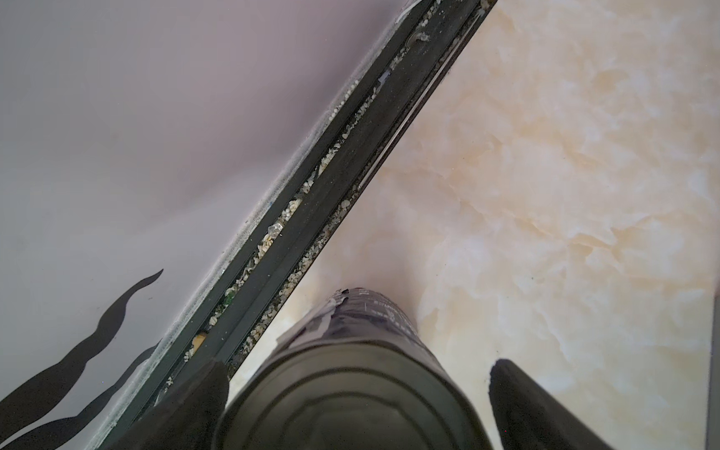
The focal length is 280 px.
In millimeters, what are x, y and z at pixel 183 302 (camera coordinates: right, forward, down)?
(-140, 220, 57)

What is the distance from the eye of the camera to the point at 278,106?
0.571 feet

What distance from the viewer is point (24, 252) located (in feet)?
0.32

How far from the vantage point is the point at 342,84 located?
0.23m

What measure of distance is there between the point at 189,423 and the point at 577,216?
8.60 inches

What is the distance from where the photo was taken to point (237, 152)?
0.17 metres

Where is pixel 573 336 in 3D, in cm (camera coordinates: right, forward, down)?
(12.9, 17.2, 6.3)

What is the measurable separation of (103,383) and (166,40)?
0.22 meters

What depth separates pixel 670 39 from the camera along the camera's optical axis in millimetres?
188

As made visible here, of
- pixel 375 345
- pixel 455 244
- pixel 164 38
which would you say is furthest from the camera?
pixel 455 244

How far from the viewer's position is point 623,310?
0.568 feet

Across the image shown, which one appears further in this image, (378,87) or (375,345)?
(378,87)

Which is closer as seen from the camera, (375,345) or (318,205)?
(375,345)

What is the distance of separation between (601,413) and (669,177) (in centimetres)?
14.3

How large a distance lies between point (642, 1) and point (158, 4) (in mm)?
290

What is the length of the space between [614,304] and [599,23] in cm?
17.5

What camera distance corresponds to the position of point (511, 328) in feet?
0.57

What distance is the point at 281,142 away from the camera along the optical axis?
0.20 metres

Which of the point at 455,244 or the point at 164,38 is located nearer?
the point at 164,38

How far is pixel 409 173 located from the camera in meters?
0.18

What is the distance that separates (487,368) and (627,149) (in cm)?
15.9

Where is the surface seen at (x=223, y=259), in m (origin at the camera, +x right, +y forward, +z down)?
(-0.112, 0.228, 0.026)

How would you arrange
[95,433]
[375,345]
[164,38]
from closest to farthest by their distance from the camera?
[375,345] → [164,38] → [95,433]
